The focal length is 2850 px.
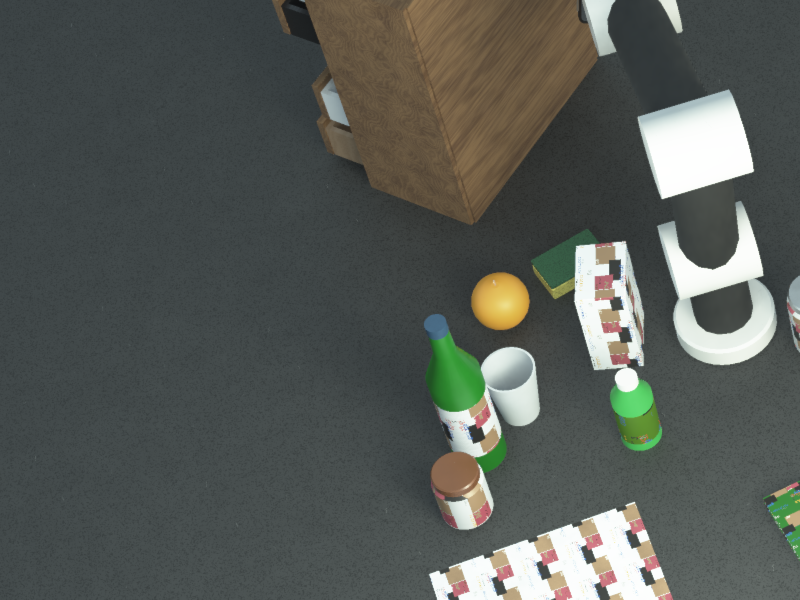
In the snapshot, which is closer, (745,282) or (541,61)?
(745,282)

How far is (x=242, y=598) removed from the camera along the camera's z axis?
12.899 ft

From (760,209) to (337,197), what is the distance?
651 mm

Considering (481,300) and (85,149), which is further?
(85,149)

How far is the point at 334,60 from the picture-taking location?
410.5cm

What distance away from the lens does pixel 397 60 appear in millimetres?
4001

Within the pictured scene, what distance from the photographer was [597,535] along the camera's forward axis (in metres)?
3.87

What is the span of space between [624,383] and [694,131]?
0.47 meters

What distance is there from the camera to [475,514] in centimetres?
388.9

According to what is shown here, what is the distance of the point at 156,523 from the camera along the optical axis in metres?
4.04

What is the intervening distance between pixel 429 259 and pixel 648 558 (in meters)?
0.64

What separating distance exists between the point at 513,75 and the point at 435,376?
58.4 cm

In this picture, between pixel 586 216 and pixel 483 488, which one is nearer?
pixel 483 488

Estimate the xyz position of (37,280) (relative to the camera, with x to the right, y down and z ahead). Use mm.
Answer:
(-557, -30, 4376)

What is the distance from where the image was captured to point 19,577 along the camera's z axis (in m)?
4.04

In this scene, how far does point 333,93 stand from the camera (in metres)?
4.25

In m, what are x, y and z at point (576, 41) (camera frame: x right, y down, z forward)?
(0.268, -0.392, 4.321)
